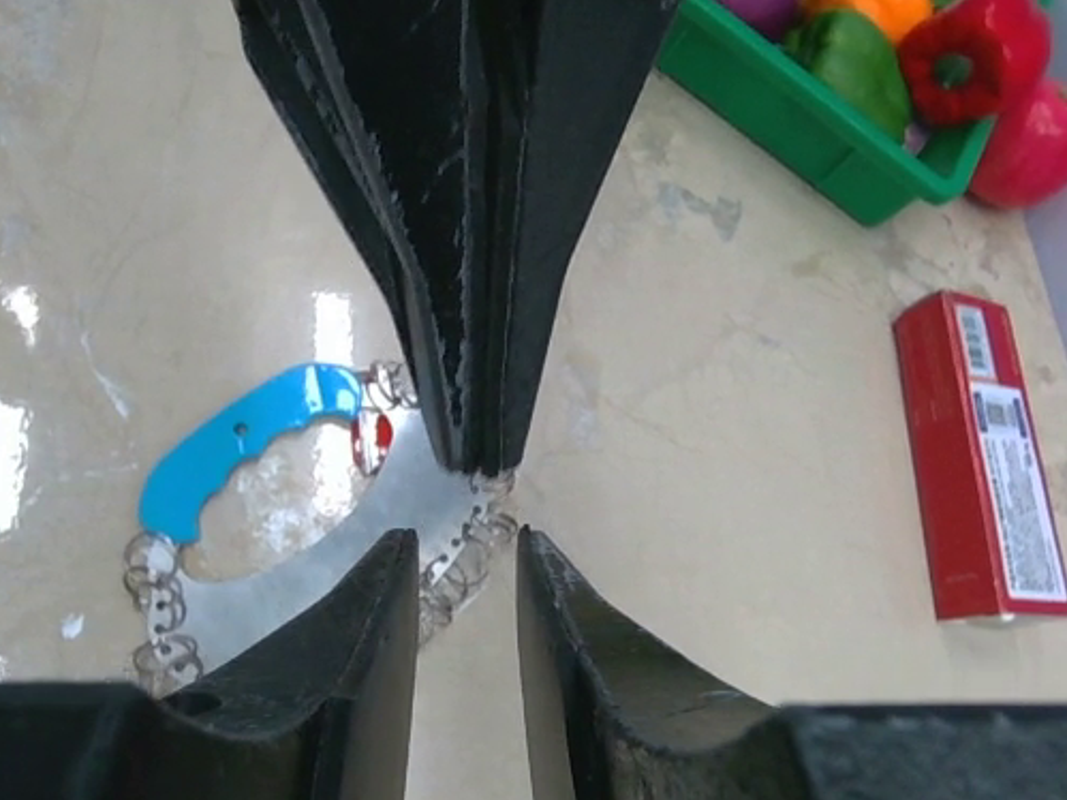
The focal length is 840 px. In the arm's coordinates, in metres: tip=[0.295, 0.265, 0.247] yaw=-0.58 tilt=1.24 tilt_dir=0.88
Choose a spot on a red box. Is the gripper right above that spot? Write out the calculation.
Red box: pixel (995, 555)
Where the gripper would land: (310, 667)
Error right in the image ≈ 0.342 m
Error up in the image ≈ 0.060 m
Image right, in the arm's axes = (cos(yaw), sin(yaw)) = (cos(-0.58), sin(-0.58)) = (0.836, -0.548)
Image up, in the arm's axes = (-sin(yaw), cos(yaw)) = (0.548, 0.836)
Move = error right · image right + error up · image up = 0.342 · (0.836, -0.548) + 0.060 · (0.548, 0.836) = (0.319, -0.137) m
Goal = tip + move = (0.295, 0.265) + (0.319, -0.137) = (0.614, 0.128) m
Length of the move = √(0.319² + (-0.137)²) = 0.347 m
Lined up (within 0.02 m)? 0.347 ≥ 0.02, so no
